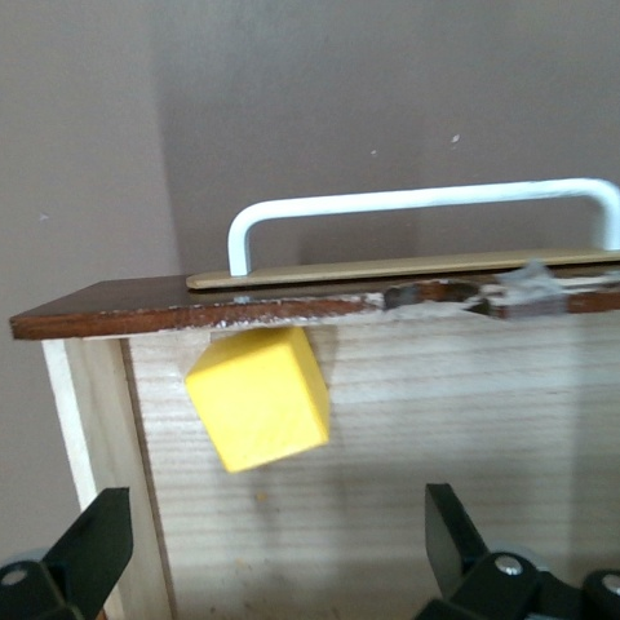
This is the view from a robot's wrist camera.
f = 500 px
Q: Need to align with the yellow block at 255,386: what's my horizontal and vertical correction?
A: Aligning the claw with the yellow block at 255,386 in the gripper's frame takes 0.012 metres left and 0.024 metres up.
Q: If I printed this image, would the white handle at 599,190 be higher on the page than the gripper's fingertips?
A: Yes.
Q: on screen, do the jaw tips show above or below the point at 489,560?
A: In the image, the jaw tips are above the point at 489,560.
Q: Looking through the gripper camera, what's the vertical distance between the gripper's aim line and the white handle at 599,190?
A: For the arm to point straight at the white handle at 599,190, its up/down shift in the gripper's own frame is 0.104 metres up.
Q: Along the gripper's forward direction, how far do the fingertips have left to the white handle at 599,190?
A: Projected onto the approach axis, the distance from the fingertips to the white handle at 599,190 comes to 0.049 metres.
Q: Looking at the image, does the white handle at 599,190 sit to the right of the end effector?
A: yes
